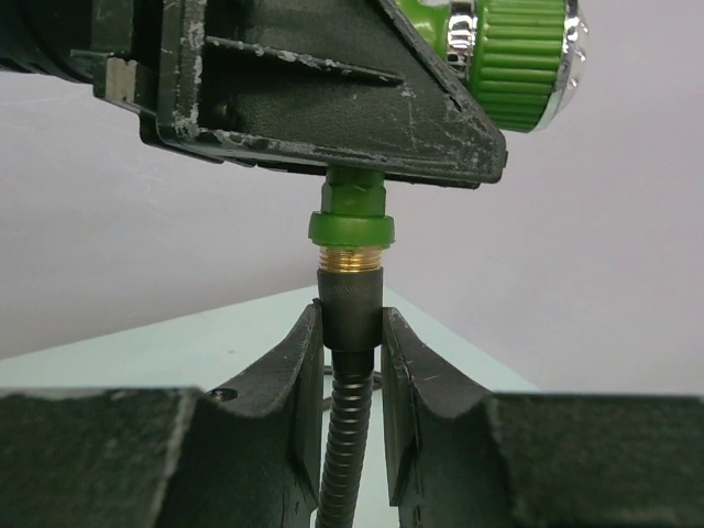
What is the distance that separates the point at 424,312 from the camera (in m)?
0.814

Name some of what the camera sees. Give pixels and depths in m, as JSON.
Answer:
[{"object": "hose", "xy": [350, 303], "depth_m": 0.135}, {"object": "short green threaded stub", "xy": [352, 216], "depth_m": 0.130}]

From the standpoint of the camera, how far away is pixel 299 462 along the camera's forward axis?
0.087 metres

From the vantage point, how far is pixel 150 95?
0.106m

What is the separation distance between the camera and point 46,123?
0.464 metres

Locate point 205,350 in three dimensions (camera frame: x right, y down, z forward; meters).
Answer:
(-0.205, 0.113, 0.581)

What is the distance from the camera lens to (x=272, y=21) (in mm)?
113

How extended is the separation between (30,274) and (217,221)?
0.247m

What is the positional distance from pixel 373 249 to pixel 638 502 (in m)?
0.109

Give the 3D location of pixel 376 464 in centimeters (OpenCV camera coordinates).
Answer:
(2.2, 22.0, 47.7)

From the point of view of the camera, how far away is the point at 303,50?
0.374ft

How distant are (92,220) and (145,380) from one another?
0.699 feet

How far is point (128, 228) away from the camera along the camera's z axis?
1.888ft

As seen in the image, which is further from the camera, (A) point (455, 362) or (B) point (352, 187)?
(A) point (455, 362)

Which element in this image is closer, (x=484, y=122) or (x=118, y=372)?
(x=484, y=122)

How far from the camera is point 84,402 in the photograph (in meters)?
0.034

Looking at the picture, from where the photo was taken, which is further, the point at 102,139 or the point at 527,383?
the point at 527,383

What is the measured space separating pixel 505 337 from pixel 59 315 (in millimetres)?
657
